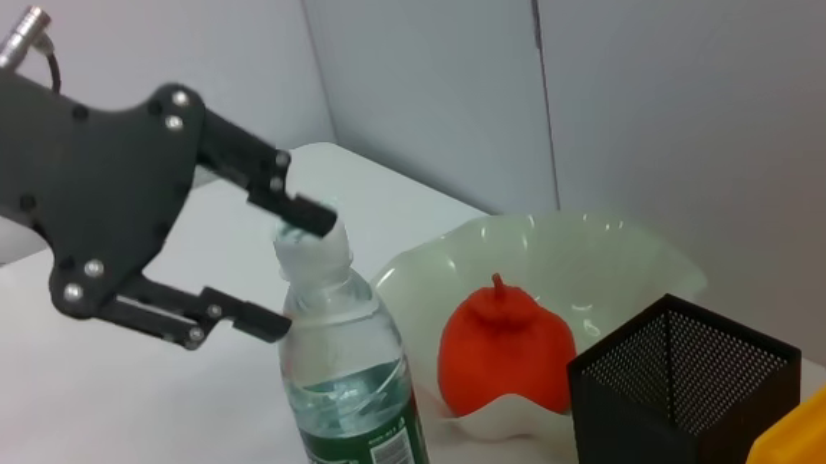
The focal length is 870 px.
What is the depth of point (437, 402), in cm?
53.8
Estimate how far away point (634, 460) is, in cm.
37.5
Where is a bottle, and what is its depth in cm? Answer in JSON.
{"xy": [355, 430], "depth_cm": 41.2}
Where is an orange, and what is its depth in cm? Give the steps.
Pixel: (494, 348)
Edges: (440, 344), (575, 344)
Size in the image = 575 - 440 = 135 px
Physical size: about 8.1 cm
Depth = focal length * physical size / size in the image = 870 * 8.1 / 135 = 52.2 cm
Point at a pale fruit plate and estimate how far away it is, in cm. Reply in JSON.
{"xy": [632, 250], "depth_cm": 58.0}
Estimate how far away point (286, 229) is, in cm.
39.1
